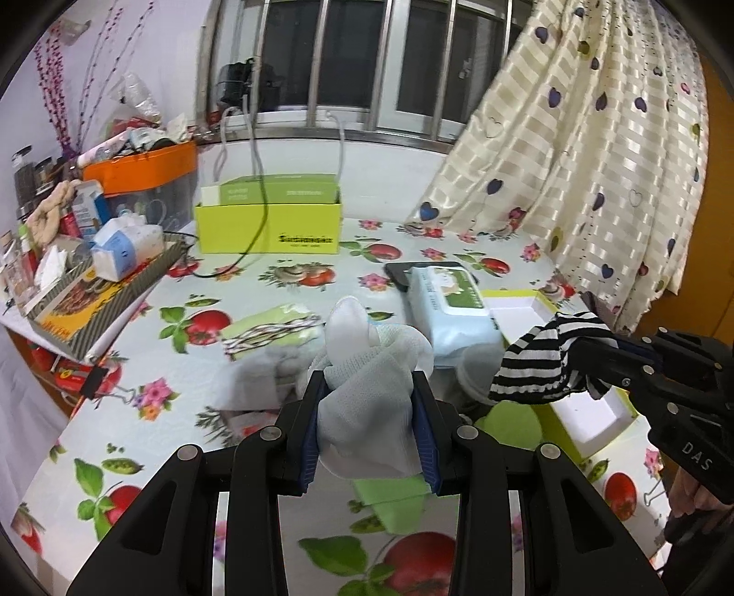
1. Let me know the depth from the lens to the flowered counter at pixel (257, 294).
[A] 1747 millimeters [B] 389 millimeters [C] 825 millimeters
B
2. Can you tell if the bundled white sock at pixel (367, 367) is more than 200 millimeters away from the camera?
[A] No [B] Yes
A
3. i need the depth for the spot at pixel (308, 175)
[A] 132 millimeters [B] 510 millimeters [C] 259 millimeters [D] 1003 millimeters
B
